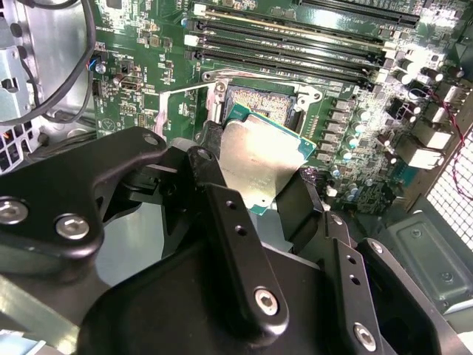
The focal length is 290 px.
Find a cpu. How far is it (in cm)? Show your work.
Location: (258, 156)
Edge pixels: (221, 143), (288, 180)
Size in the image = √((288 - 221)² + (180 - 143)²) = 77 px
True size ≈ 3.9 cm
Depth = focal length · true size / size in the image = 290 · 3.9 / 77 = 14.7 cm
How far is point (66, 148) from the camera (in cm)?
29.0
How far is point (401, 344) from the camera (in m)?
0.088
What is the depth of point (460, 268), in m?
0.212
